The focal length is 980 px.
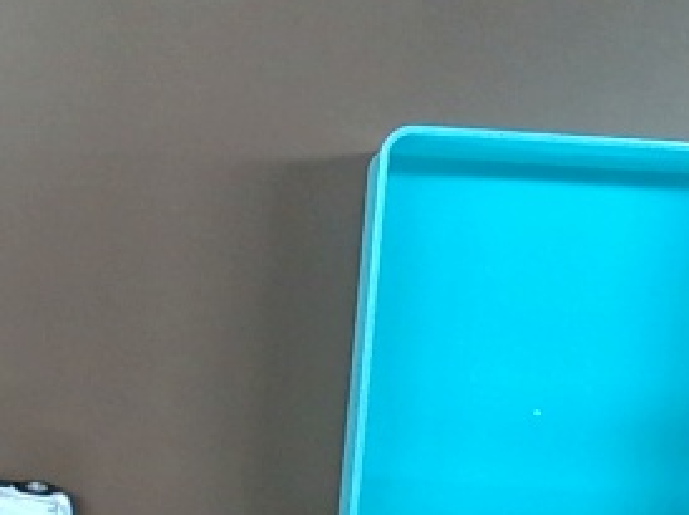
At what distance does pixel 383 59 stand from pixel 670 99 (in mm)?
164

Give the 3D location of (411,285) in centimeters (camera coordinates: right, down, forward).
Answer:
(3.7, 1.7, 57.8)

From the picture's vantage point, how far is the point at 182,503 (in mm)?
574

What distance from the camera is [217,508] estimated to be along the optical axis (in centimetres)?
57.7

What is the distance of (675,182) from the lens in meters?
0.591

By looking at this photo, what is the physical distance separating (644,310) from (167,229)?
28.3cm

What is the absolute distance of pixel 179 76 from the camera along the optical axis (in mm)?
550

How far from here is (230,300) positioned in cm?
56.6

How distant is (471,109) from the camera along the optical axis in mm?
572

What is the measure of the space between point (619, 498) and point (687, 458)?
47mm

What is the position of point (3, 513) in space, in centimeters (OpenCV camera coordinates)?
(-19.5, 14.7, 53.0)

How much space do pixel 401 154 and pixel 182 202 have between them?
126 millimetres

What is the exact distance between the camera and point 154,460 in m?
0.569

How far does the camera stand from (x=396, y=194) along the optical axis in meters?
0.572

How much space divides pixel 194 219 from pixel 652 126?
26.5 cm

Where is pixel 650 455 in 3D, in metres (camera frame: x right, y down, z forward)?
(0.181, 0.121, 0.607)

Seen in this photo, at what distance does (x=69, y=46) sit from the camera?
541 mm

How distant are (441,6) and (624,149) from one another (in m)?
0.133
